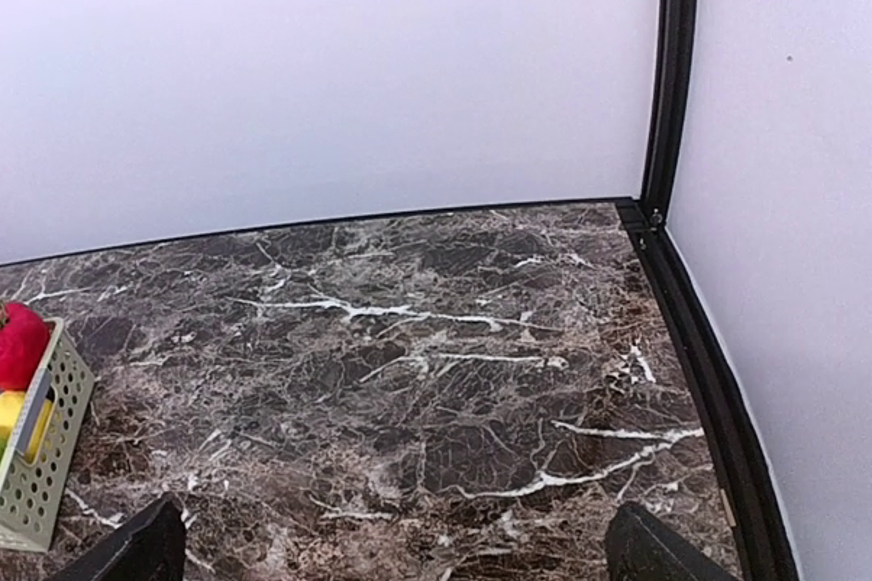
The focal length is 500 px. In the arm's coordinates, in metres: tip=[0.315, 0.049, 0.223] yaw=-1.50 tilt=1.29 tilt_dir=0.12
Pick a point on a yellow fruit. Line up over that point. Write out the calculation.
Yellow fruit: pixel (0, 418)
Where the gripper would land: below the picture
Gap right in the picture ≈ -0.362 m
Gap up in the picture ≈ 0.126 m
Picture right, in the arm's axes = (cos(yaw), sin(yaw)) = (cos(-1.50), sin(-1.50)) = (0.071, -0.997)
Picture up, in the arm's axes = (-sin(yaw), cos(yaw)) = (0.997, 0.071)
Move = gap right · picture right + gap up · picture up = -0.362 · (0.071, -0.997) + 0.126 · (0.997, 0.071) = (0.100, 0.370) m
Goal = tip + move = (0.315, 0.049) + (0.100, 0.370) = (0.415, 0.419) m
Distance to move = √(0.100² + 0.370²) = 0.383 m
Lined up to begin with (within 0.02 m)? 0.383 ≥ 0.02, so no
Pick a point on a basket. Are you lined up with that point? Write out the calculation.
Basket: pixel (18, 519)
Where the gripper would land: below the picture
Gap right in the picture ≈ -0.317 m
Gap up in the picture ≈ 0.048 m
Picture right, in the arm's axes = (cos(yaw), sin(yaw)) = (cos(-1.50), sin(-1.50)) = (0.071, -0.997)
Picture up, in the arm's axes = (-sin(yaw), cos(yaw)) = (0.997, 0.071)
Move = gap right · picture right + gap up · picture up = -0.317 · (0.071, -0.997) + 0.048 · (0.997, 0.071) = (0.025, 0.319) m
Goal = tip + move = (0.315, 0.049) + (0.025, 0.319) = (0.340, 0.368) m
Distance to move = √(0.025² + 0.319²) = 0.320 m
Lined up (within 0.02 m)? 0.320 ≥ 0.02, so no
